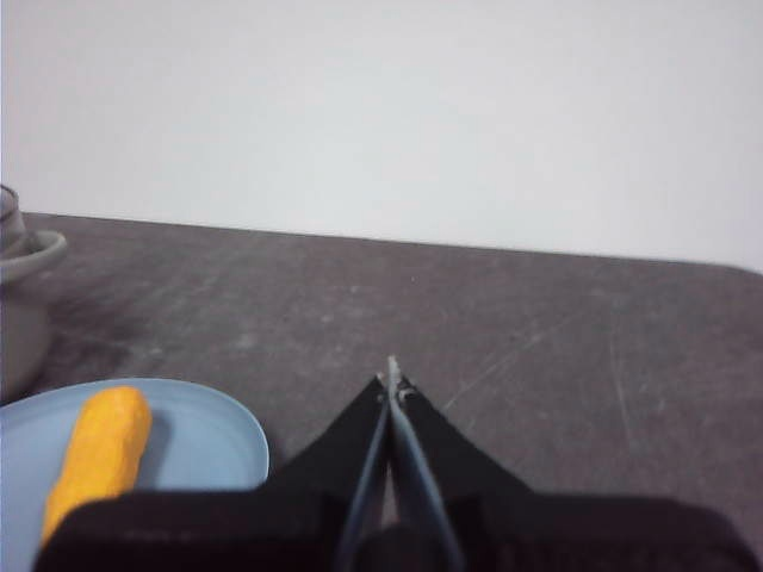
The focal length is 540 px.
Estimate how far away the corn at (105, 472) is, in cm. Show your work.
True span ≈ 4.0 cm
Edge pixels: (64, 457), (134, 483)
Span in pixels = √((134 − 64)² + (483 − 457)²) = 75 px
Depth = focal length × true span / span in pixels = 540 × 4.0 / 75 = 28.8 cm
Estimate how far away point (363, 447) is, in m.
0.093
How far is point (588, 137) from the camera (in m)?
0.695
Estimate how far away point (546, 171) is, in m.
0.719
